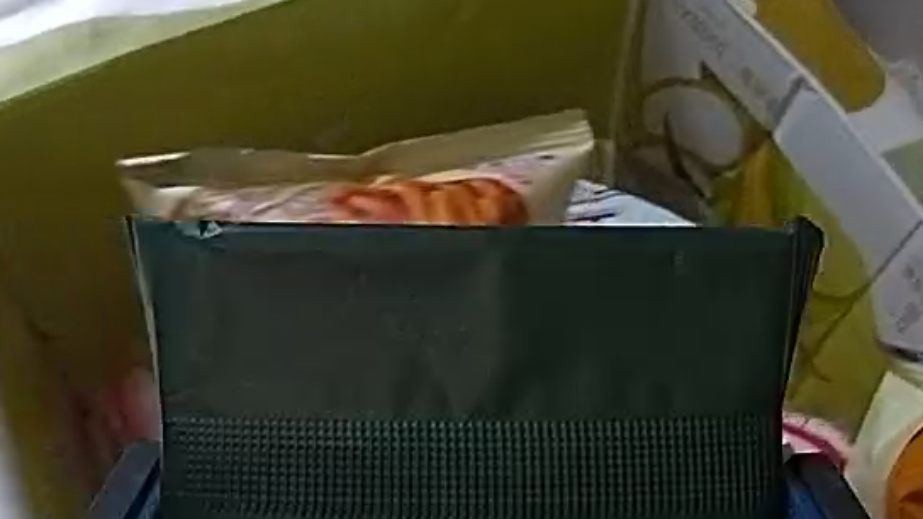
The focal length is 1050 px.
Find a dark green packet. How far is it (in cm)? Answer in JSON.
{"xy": [423, 436], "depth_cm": 10.5}
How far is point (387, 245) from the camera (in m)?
0.108
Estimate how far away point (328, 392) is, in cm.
10.5
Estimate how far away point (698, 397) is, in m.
0.107
